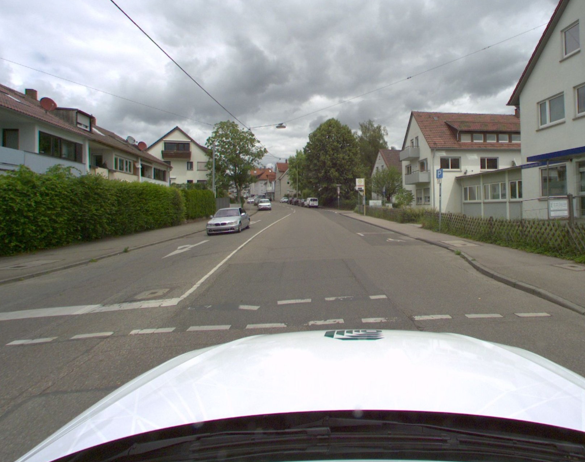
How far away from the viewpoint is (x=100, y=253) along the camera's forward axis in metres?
13.6

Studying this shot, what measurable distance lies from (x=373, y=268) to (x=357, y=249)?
3.27 meters

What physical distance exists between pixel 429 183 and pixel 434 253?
24.7m

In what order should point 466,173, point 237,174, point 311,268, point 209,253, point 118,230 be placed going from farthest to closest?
point 237,174 > point 466,173 > point 118,230 > point 209,253 > point 311,268

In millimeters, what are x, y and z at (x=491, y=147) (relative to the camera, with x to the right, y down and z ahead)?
(19104, -7784, 30545)

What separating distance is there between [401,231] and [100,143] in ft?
75.9

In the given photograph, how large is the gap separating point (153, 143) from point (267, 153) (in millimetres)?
15955

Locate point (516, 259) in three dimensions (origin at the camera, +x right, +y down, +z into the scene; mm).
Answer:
(5349, 712, 7740)

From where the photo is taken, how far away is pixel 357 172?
195 ft

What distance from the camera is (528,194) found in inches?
638

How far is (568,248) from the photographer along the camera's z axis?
7.57 metres

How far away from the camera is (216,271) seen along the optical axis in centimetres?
853

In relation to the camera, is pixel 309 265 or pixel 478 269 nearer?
pixel 478 269

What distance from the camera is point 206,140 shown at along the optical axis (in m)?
51.6

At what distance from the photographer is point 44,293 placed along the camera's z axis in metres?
8.03

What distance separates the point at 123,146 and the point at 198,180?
65.3 ft

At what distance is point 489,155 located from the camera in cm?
3104

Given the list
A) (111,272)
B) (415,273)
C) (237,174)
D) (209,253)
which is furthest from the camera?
(237,174)

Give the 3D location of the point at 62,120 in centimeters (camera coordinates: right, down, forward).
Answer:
(-1626, -800, 2781)

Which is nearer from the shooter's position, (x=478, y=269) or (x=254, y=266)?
(x=478, y=269)

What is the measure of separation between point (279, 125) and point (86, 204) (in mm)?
9920

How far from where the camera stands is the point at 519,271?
6.45 meters

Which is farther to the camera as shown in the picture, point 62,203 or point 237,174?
point 237,174
